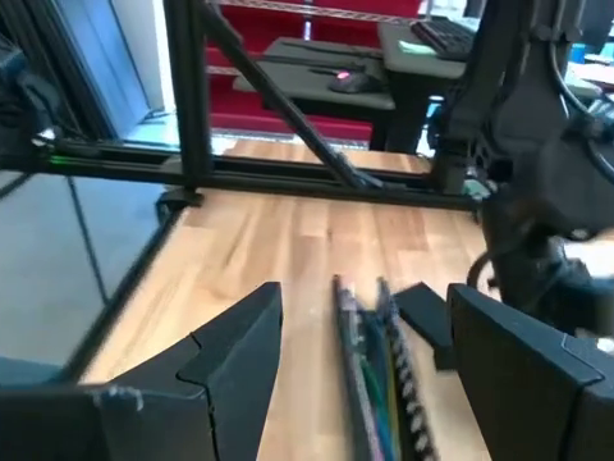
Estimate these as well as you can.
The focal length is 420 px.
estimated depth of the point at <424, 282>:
46 cm
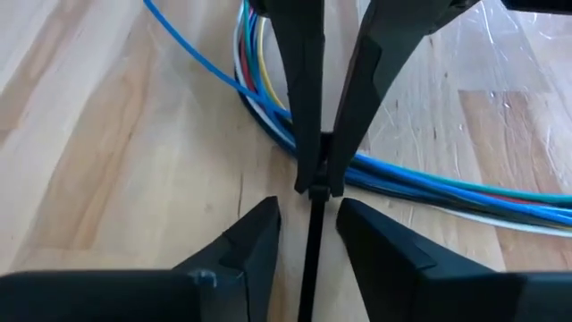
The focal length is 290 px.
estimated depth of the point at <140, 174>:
12 cm
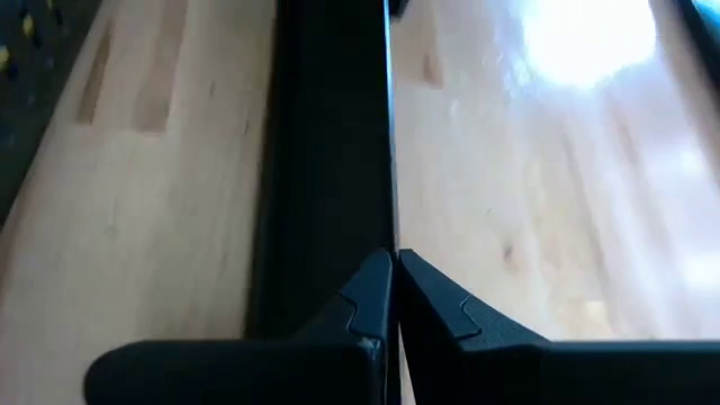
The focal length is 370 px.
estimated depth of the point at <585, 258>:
20 cm
